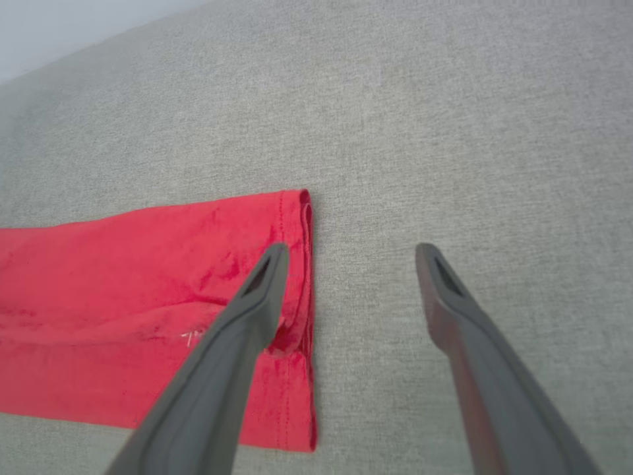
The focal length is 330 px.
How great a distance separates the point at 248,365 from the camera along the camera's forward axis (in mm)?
77

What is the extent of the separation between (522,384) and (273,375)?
0.490 ft

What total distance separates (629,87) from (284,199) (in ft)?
0.721

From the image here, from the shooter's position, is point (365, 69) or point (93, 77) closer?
point (365, 69)

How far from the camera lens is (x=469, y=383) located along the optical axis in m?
0.065

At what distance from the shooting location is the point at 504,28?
21.2 centimetres

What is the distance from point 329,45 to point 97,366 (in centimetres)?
29.3

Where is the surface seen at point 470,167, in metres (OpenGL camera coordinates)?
(0.092, 0.042, -0.184)

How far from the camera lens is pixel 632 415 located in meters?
0.126

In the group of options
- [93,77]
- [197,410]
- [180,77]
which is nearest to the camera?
[197,410]

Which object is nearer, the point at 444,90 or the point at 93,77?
the point at 444,90

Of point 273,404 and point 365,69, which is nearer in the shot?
point 273,404

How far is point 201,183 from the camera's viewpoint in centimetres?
24.7

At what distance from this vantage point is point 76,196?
294mm

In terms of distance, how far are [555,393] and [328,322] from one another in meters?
0.117

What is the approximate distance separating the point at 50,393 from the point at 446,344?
11.20 inches

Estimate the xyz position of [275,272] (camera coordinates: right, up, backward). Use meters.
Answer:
(-0.012, -0.010, -0.094)

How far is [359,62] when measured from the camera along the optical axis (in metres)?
0.241

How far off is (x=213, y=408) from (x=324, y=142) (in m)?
0.189

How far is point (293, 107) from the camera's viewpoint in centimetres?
24.5

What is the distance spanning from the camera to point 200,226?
221 mm

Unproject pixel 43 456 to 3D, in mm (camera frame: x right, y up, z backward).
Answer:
(-192, -153, -233)

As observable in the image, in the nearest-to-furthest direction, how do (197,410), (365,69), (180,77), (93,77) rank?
(197,410)
(365,69)
(180,77)
(93,77)
